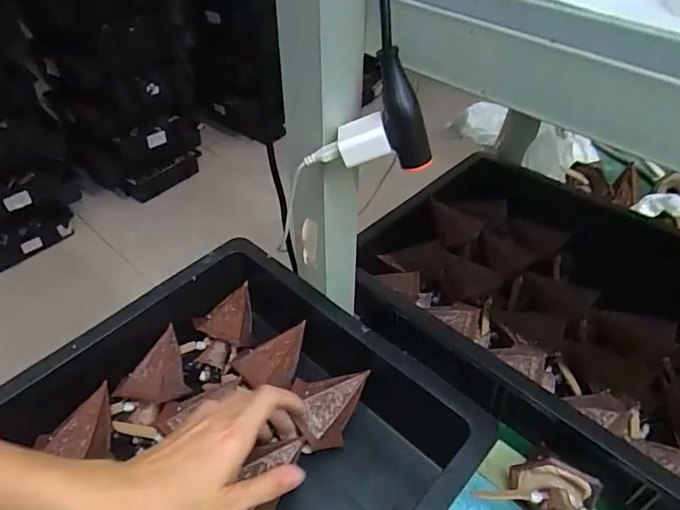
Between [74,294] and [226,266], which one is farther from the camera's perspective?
[74,294]

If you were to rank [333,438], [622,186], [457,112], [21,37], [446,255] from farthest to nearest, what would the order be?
[21,37], [457,112], [622,186], [446,255], [333,438]

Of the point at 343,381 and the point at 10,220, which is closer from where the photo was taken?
the point at 343,381

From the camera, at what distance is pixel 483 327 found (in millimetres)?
517

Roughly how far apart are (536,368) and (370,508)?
201mm

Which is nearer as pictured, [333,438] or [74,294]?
[333,438]

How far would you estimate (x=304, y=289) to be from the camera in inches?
17.91

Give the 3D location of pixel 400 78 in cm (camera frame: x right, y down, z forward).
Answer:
(3.6, -10.7, 29.4)

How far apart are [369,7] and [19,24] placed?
1.452 metres

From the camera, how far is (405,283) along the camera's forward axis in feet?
1.783

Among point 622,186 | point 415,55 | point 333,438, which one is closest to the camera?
point 415,55

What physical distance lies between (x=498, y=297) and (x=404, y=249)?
11.9cm

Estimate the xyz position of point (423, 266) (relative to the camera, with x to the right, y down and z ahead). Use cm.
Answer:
(9.9, 1.3, 57.3)

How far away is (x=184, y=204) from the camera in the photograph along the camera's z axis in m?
1.795

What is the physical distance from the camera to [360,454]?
0.439 meters

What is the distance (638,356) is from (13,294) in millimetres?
1669

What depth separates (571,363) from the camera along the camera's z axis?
492 millimetres

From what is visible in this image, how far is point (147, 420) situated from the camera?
431 millimetres

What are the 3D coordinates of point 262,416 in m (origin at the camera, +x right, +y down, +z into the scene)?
(-0.056, 0.116, 0.351)

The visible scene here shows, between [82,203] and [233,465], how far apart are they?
1623 millimetres

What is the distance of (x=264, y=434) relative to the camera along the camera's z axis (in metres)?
0.418

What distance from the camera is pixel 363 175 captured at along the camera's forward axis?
0.567m

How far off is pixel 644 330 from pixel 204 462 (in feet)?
1.435
